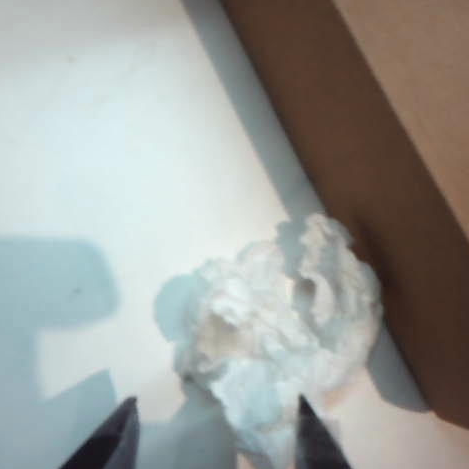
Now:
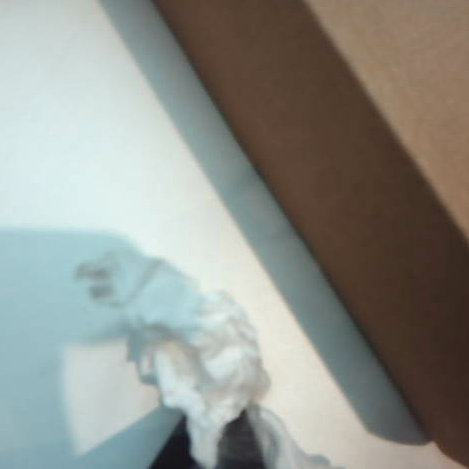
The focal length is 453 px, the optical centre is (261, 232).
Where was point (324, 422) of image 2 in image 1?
[352, 391]
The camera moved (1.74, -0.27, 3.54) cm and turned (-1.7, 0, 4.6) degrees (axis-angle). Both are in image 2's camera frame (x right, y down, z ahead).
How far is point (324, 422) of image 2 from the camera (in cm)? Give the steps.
Match in image 1: (352, 391)
Lens distortion: small
Corrected for the turn = (352, 391) rotated by (1.7, 0, -4.6) degrees = (363, 368)
Parallax in y = 368 − 422 = -54 px
Pixels from centre = 368 − 232 = 136 px
Depth = (focal length × move down − pixels from centre × move ahead) / parallax = (453 × (-0.27) − 136 × 3.54) / (-54) = (-122.31 − 481.44) / (-54) = -603.75 / (-54) = 11.2 cm
